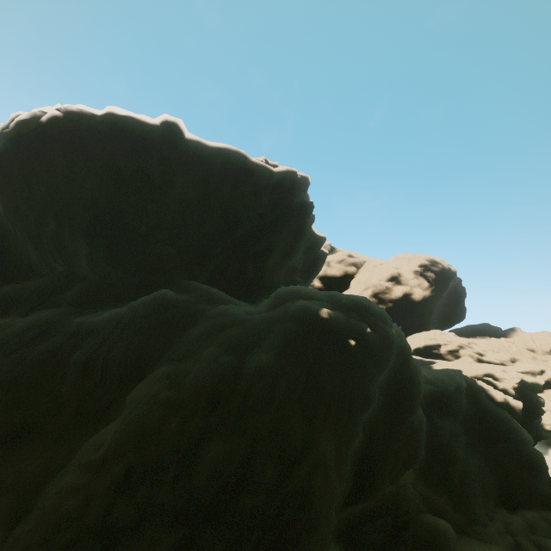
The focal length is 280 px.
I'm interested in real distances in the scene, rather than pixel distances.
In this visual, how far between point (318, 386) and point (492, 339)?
7643 cm

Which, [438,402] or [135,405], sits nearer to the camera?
[135,405]

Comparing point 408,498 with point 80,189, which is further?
point 80,189

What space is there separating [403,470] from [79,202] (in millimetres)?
32626

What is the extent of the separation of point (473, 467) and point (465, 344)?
4775cm

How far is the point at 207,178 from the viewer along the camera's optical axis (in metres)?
30.5

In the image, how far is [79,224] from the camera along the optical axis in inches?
994

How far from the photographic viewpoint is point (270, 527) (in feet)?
31.9

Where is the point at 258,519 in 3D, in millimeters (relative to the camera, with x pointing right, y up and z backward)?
(-590, -8576, -9680)

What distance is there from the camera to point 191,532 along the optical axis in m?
10.1

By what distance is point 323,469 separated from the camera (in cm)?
1068

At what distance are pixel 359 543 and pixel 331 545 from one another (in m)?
1.67

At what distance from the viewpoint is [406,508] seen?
54.2 ft

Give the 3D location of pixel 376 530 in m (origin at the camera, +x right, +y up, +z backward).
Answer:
(5.96, -15.03, -16.22)

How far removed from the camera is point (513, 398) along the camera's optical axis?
97.7 ft

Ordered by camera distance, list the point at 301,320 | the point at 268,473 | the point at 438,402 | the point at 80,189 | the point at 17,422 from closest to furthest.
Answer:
the point at 268,473
the point at 301,320
the point at 17,422
the point at 438,402
the point at 80,189

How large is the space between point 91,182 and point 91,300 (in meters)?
10.9

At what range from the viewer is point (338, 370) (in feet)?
44.2

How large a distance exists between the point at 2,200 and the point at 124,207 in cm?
1091

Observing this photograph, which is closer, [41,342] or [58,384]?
[58,384]

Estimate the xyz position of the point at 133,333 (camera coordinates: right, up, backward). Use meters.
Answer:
(-9.92, -4.05, -19.19)

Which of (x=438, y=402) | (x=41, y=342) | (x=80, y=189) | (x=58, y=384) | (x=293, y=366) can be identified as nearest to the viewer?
(x=293, y=366)

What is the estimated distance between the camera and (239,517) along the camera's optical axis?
9.85 meters
